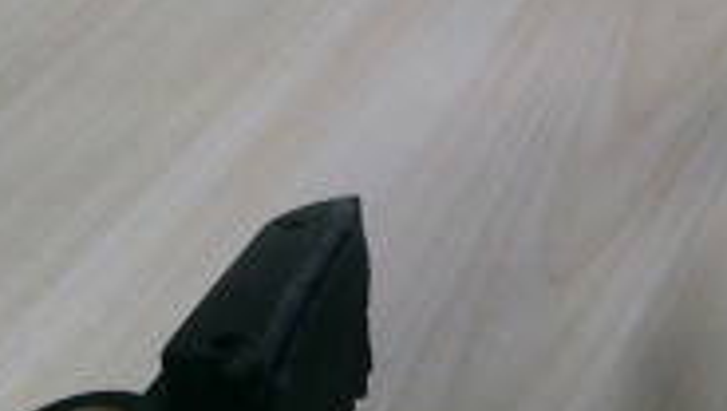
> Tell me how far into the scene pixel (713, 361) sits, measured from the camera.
That's 0.141 m.
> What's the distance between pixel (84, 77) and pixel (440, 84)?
Looks like 0.076 m.
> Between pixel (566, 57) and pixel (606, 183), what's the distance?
My estimate is 0.036 m.
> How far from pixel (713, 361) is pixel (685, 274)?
Roughly 0.018 m.
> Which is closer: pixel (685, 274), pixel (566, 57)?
Pixel (685, 274) is closer to the camera.
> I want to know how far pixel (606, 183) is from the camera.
0.166 m.
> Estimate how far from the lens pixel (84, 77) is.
It's about 0.196 m away.
